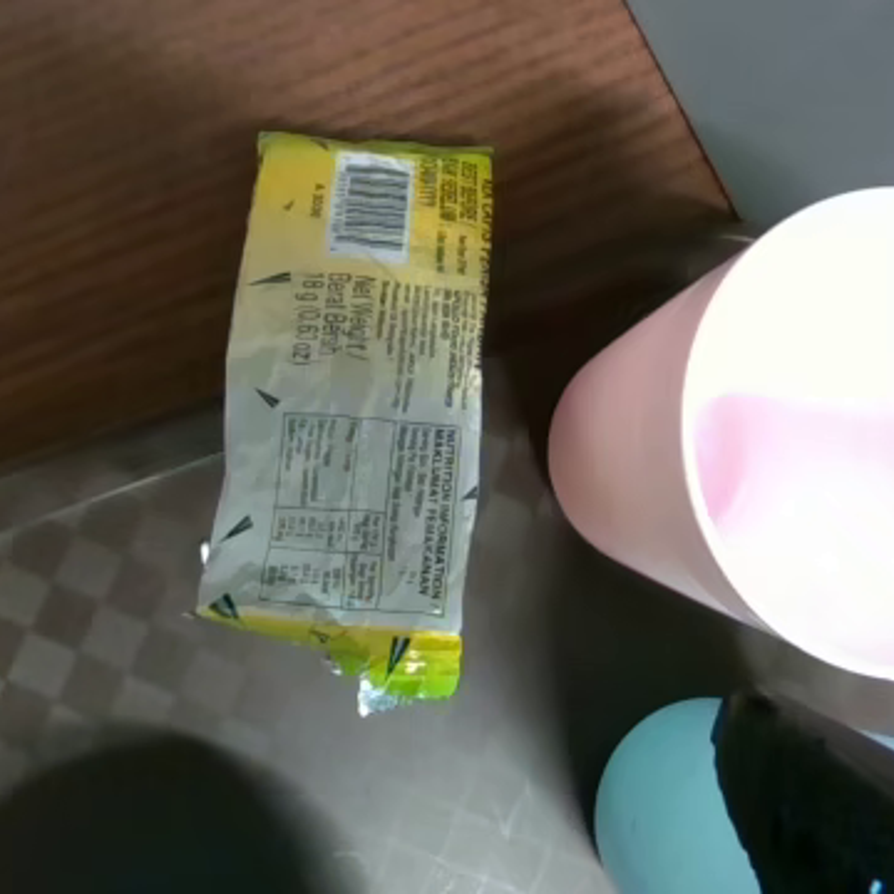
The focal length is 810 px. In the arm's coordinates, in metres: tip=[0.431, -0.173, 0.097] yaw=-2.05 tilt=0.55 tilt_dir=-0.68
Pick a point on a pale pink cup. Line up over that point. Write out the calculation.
Pale pink cup: at (880, 334)
Spot straight below the gripper: (294, 653)
Error right in the image: about 0.096 m
Error up in the image: about 0.058 m
Image right, in the arm's axes = (cos(yaw), sin(yaw)) = (cos(-2.05), sin(-2.05)) = (-0.461, -0.887)
Image up, in the arm's axes = (-sin(yaw), cos(yaw)) = (0.887, -0.461)
Move = error right * image right + error up * image up = 0.096 * (-0.461, -0.887) + 0.058 * (0.887, -0.461) = (0.007, -0.112) m
Target = tip + move = (0.431, -0.173) + (0.007, -0.112) = (0.438, -0.285) m
Length of the move = sqrt(0.007^2 + (-0.112)^2) = 0.112 m
Lined up before the move (within 0.02 m)? 0.112 >= 0.02, so no
